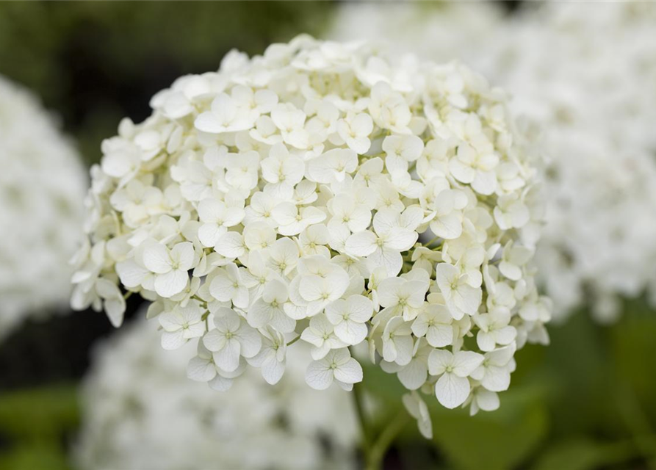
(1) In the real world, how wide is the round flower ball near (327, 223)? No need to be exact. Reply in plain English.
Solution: Looks like 17 centimetres.
